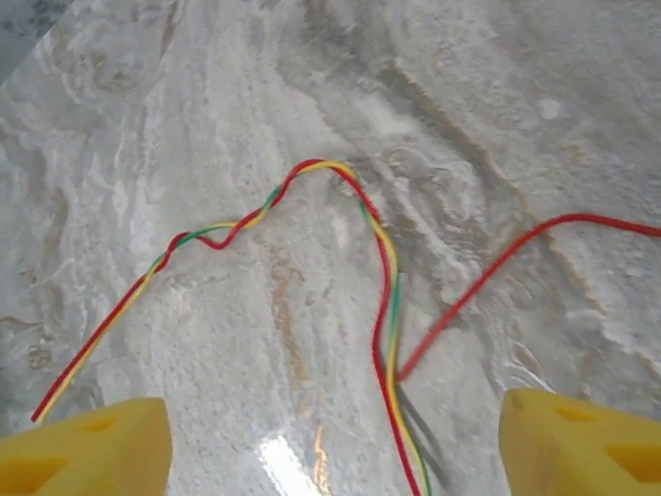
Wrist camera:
From the camera's point of view, which is nearer: the spot at [156, 382] or the spot at [503, 237]?
the spot at [503, 237]

Does the spot at [202, 367] appear closer to the camera than the spot at [571, 110] in this picture?
no

Could you check which is nearer to the camera, the spot at [355, 252] or the spot at [151, 49]?
the spot at [355, 252]

the spot at [45, 436] further than 0.1 metres from cam
no

Length of the straight line joining the spot at [45, 436] and the spot at [151, 49] in meters?
0.345 metres

